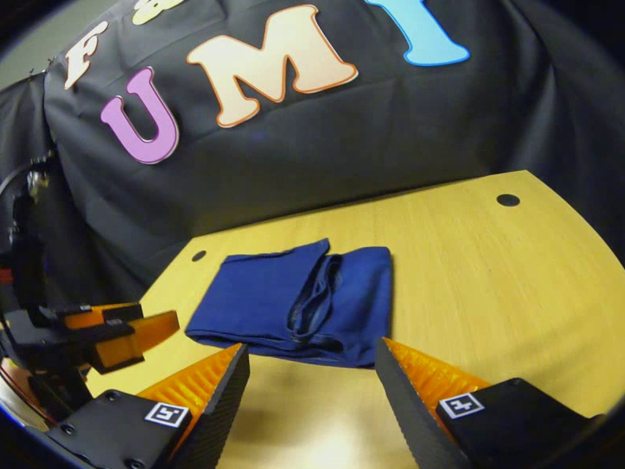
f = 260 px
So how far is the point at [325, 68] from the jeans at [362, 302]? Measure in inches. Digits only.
22.1
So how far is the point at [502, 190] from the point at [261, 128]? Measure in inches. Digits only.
25.3
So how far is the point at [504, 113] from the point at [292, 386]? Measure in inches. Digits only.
32.5
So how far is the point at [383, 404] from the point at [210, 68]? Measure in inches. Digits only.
32.5
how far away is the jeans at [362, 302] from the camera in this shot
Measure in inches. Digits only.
14.2
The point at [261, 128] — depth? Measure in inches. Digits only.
23.0
